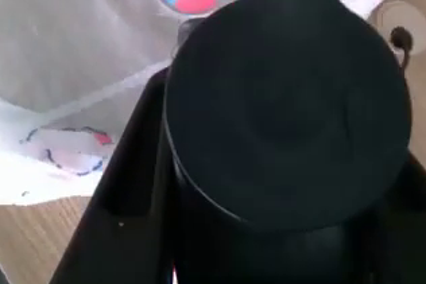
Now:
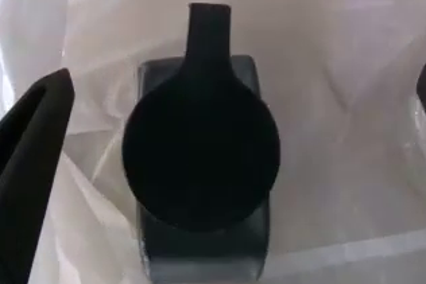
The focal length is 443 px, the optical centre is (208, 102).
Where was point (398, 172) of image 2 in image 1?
[159, 31]
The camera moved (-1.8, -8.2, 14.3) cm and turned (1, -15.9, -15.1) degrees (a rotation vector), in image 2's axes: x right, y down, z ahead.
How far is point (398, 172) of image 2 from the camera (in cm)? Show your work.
In image 1: (159, 31)
Lens distortion: small
Without the rotation = (159, 31) rotated by (-1, 15.9, 15.1) degrees = (301, 44)
Shift in y = 44 - 172 = -128 px
Pixels from centre = 44 - 102 = -58 px
Depth = (focal length * move down - pixels from centre * move ahead) / shift = (443 * (-8.2) - (-58) * 14.3) / (-128) = (-3632.6 - (-829.4)) / (-128) = -2803.2 / (-128) = 21.9 cm
